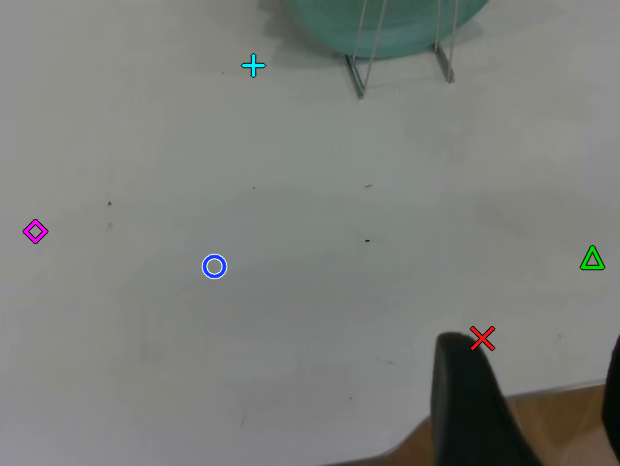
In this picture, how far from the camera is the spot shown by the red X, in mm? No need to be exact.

The camera is separated from the spot shown by the red X by 435 millimetres.

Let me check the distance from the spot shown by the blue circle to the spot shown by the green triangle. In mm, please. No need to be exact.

The spot shown by the blue circle and the spot shown by the green triangle sit about 292 millimetres from each other.

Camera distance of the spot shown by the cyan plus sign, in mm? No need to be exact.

The depth of the spot shown by the cyan plus sign is 554 millimetres.

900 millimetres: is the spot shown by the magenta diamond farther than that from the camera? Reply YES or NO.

NO

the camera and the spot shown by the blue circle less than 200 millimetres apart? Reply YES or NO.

NO

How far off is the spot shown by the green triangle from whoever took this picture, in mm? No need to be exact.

The distance between the lens and the spot shown by the green triangle is 460 millimetres.

